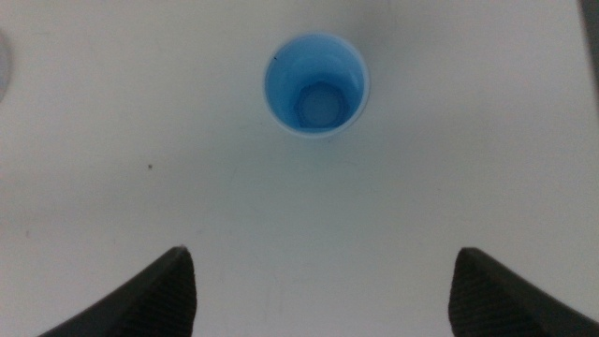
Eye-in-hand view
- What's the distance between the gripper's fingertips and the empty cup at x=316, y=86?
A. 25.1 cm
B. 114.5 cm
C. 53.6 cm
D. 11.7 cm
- A.
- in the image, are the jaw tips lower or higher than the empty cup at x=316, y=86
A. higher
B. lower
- B.
